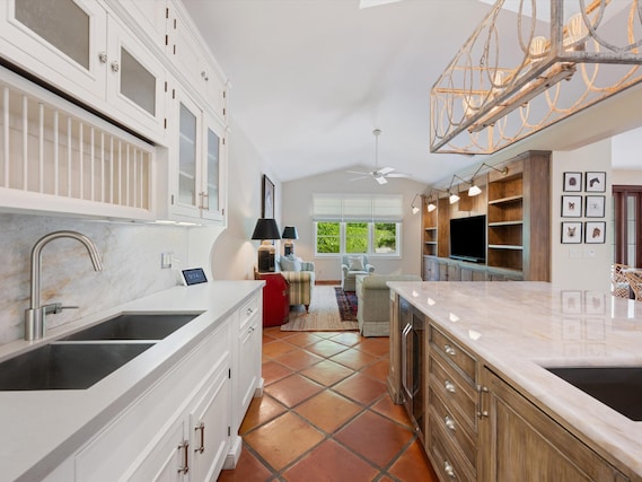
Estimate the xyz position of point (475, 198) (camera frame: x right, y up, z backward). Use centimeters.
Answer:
(303, 84, -583)

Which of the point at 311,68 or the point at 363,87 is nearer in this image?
the point at 311,68

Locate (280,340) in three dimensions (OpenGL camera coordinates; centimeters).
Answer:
(-48, -120, -372)

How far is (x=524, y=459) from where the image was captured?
84 centimetres

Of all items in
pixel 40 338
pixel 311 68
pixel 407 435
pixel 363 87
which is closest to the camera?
pixel 40 338

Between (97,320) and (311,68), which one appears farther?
(311,68)

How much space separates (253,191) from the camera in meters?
5.12

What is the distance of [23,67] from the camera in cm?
85

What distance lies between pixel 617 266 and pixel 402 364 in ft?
15.3

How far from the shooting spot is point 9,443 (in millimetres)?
600

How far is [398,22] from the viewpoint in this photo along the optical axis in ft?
7.87

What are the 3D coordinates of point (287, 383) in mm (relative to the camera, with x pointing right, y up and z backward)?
(-287, -1235, -2674)

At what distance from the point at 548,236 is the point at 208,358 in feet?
13.4

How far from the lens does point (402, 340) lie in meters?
2.14

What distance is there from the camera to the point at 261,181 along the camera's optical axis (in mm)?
5684

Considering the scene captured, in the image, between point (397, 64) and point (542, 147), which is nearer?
point (397, 64)

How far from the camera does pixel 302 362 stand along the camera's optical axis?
3.07m

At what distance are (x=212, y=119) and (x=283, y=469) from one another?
2.25 m

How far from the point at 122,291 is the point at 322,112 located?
3.34m

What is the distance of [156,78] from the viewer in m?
1.50

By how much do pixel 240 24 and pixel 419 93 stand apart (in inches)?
86.9

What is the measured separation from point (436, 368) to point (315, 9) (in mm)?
2456

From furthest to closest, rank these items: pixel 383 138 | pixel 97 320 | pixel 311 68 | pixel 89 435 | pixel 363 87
pixel 383 138 → pixel 363 87 → pixel 311 68 → pixel 97 320 → pixel 89 435
